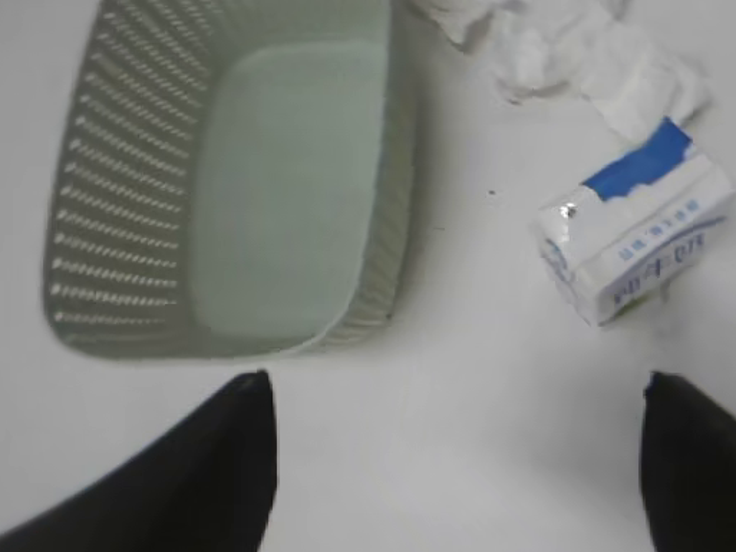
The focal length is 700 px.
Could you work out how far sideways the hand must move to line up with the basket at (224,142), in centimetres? 13.4 left
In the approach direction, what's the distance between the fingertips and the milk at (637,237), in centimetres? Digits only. 13.4
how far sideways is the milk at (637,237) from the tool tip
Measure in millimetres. 66 right
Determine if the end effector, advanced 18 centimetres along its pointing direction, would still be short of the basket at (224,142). yes
